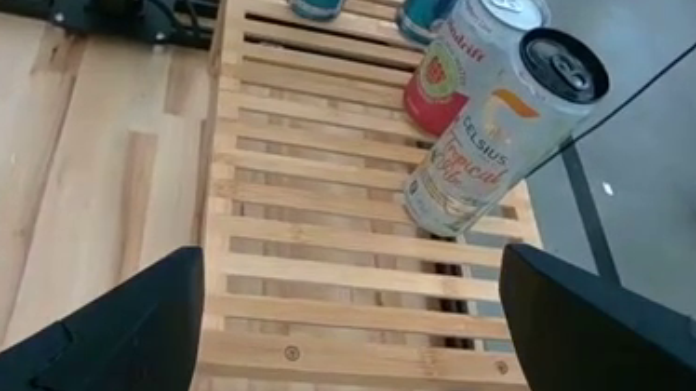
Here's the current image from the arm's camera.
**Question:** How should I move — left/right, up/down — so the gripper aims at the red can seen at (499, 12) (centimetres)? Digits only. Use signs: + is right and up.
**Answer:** 12.2, 0.9

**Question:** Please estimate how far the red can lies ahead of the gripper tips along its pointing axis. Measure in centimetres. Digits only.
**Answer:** 31.6

